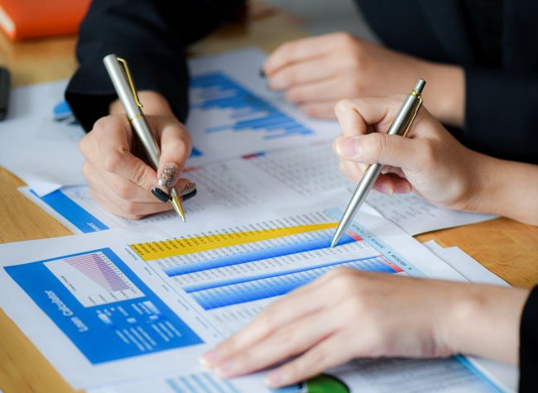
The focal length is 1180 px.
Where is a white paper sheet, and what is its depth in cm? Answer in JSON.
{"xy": [260, 193], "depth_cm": 80.4}
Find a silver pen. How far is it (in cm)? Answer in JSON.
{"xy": [375, 169], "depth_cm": 73.6}
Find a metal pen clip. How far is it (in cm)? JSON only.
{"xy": [129, 79], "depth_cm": 78.3}
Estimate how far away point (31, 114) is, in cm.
90.9
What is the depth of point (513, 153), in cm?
86.5
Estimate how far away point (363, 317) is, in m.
0.636
